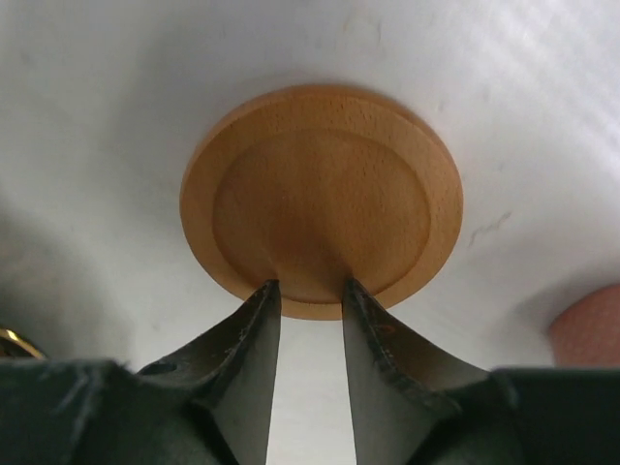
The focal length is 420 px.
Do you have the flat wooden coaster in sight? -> yes
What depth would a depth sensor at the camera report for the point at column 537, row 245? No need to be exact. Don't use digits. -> fourteen centimetres
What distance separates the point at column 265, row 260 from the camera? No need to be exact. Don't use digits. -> fifteen centimetres
